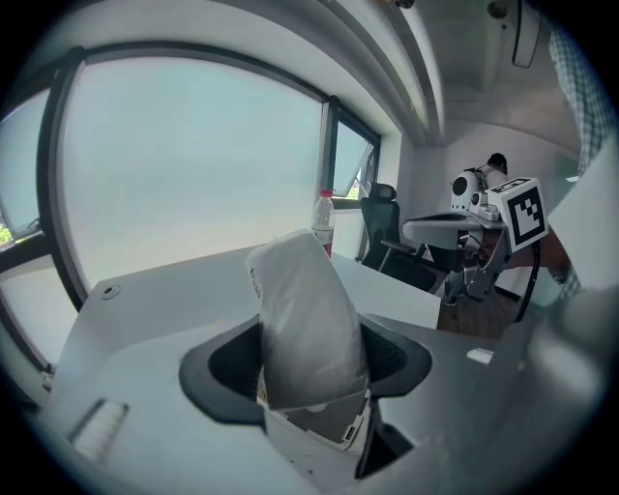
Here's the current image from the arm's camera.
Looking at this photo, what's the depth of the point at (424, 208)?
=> Approx. 207.1 centimetres.
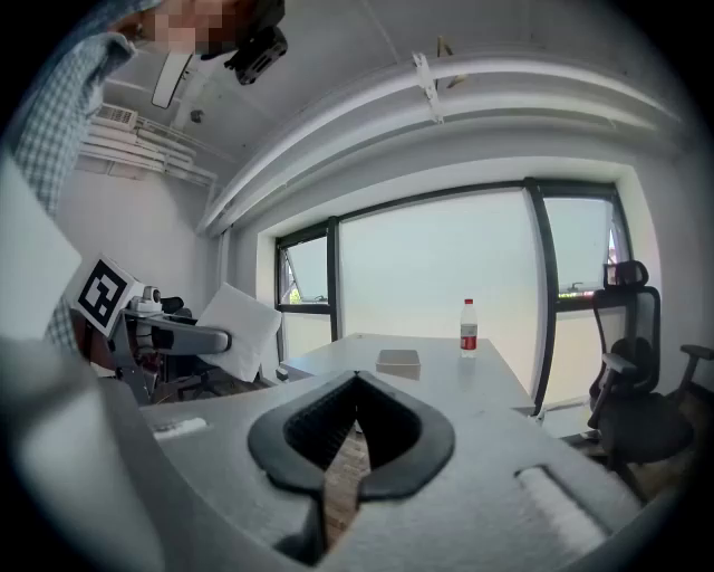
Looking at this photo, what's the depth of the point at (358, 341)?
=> Approx. 89.4 centimetres.
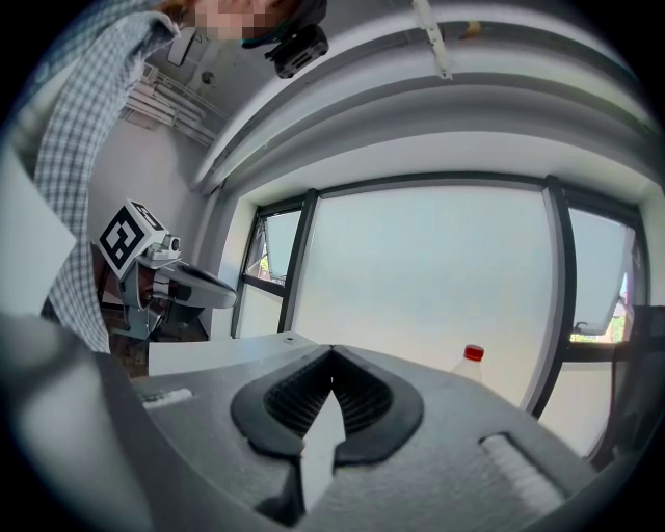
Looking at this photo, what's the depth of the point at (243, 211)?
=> Approx. 161.8 centimetres.
